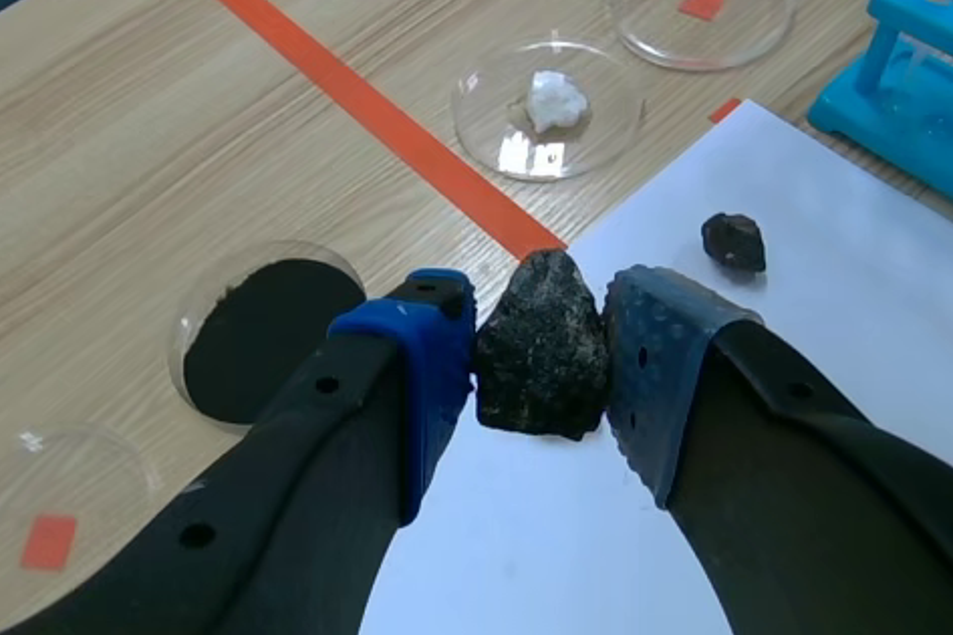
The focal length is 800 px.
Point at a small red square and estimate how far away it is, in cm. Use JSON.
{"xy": [51, 535], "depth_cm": 31.1}
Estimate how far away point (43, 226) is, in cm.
39.7
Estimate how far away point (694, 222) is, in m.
0.344
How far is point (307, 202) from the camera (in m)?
0.381
